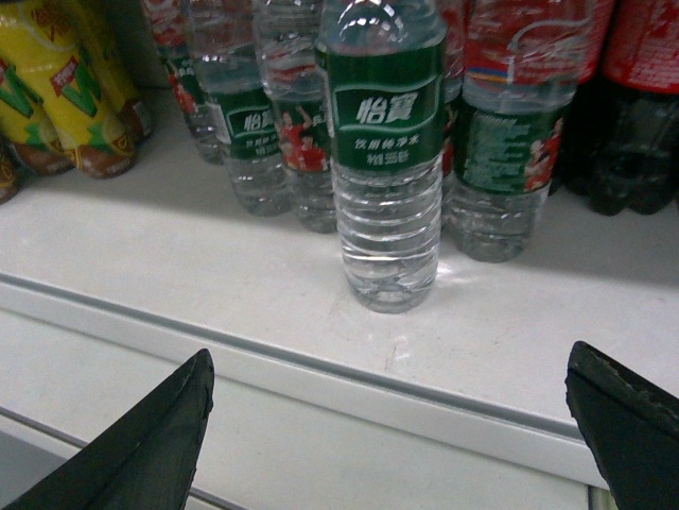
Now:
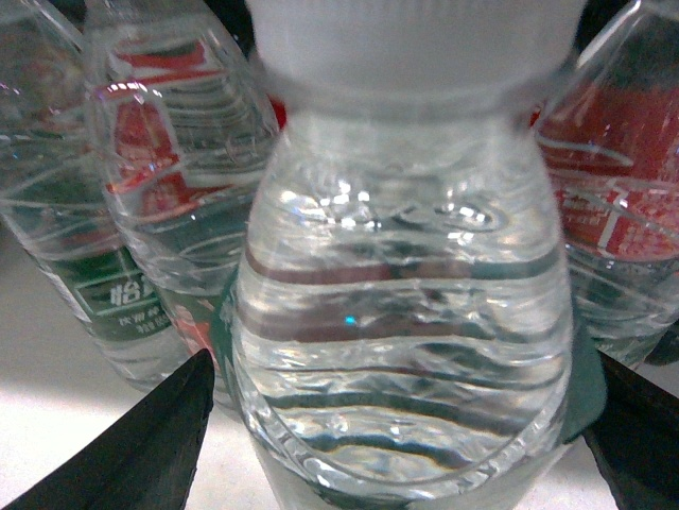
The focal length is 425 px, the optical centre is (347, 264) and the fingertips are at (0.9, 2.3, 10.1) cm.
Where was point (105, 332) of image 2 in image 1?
[237, 151]
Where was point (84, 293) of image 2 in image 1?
[231, 119]
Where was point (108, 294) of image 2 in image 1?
[244, 121]
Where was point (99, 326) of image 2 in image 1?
[234, 146]
